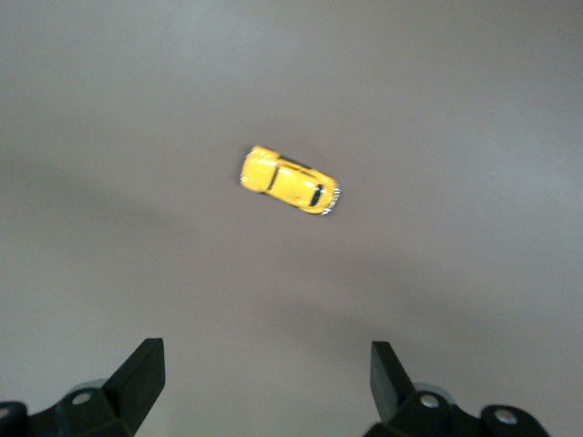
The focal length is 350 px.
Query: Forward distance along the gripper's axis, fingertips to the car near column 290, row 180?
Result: about 213 millimeters
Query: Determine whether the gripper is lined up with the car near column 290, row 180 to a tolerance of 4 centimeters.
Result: no
